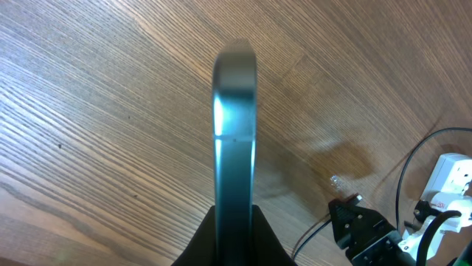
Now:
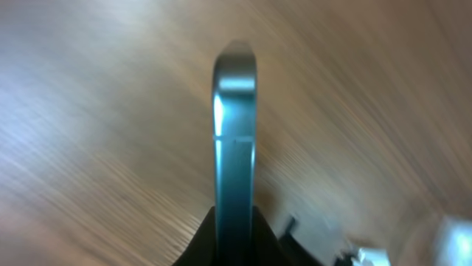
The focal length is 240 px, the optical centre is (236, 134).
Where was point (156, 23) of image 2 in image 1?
out of view
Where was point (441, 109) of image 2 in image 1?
[422, 11]
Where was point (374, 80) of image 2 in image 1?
out of view
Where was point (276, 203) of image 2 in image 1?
hidden
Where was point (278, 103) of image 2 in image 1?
[219, 18]
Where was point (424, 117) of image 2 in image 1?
[402, 22]
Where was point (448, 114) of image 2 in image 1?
[431, 16]
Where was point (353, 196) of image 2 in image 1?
[326, 126]
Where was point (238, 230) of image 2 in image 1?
on the gripper
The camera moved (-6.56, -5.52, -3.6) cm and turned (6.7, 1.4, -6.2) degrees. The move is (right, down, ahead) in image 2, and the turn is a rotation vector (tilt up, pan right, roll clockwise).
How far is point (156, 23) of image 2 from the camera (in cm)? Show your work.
In image 1: out of view, so can't triangulate
Estimated depth: about 25.3 cm
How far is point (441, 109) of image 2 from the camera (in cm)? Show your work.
In image 1: (422, 11)
Lens distortion: small
Without the rotation = (422, 11) rotated by (-6.7, -1.4, 6.2) degrees = (415, 65)
Shift in y = 65 - 109 = -44 px
Pixels from centre = 65 - 134 = -69 px
Depth = (focal length * move down - pixels from centre * move ahead) / shift = (240 * (-5.52) - (-69) * (-3.6)) / (-44) = (-1324.8 - 248.4) / (-44) = -1573.2 / (-44) = 35.8 cm
